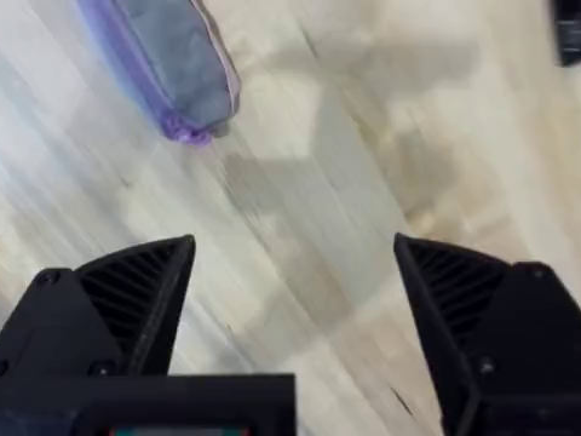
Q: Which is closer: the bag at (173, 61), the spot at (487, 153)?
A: the bag at (173, 61)
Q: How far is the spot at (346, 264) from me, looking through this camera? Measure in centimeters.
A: It's about 44.9 cm away.
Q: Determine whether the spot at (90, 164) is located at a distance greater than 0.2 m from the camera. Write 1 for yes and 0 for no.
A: 1
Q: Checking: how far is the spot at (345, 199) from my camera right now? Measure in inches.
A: The camera is 16.7 in from the spot at (345, 199).
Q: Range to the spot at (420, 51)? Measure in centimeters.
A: Somewhere near 37.5 cm.
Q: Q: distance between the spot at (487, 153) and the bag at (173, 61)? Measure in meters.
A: Around 0.287 m.
